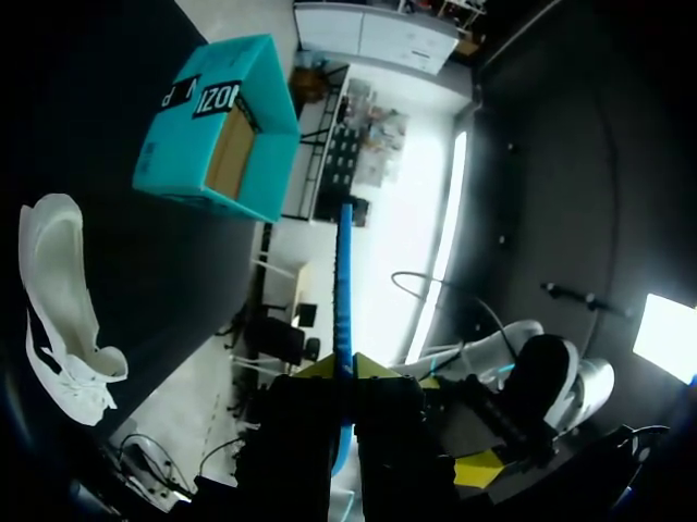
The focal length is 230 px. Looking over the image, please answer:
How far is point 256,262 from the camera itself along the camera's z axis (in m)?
2.666

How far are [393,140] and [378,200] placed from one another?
3.133 feet

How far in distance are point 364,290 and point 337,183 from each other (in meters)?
1.511

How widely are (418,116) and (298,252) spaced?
9.143 ft

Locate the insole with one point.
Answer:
(345, 273)

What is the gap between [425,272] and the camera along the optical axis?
3.279 meters

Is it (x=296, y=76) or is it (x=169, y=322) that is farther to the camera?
(x=296, y=76)

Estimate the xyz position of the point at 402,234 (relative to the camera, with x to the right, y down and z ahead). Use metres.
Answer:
(0.727, -0.465, 3.146)

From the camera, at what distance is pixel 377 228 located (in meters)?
3.085

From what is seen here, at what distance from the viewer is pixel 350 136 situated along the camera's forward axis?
2.526 metres

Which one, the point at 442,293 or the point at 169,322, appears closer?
the point at 169,322

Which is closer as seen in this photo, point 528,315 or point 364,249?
point 528,315

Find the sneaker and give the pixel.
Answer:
[60,306]

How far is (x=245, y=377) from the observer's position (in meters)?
2.979

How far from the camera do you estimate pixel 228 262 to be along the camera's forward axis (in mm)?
654

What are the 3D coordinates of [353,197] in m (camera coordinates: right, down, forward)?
(0.036, -0.841, 2.669)

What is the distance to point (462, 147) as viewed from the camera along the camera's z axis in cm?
266.2

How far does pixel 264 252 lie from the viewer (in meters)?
3.034

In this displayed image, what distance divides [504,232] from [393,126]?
2202mm
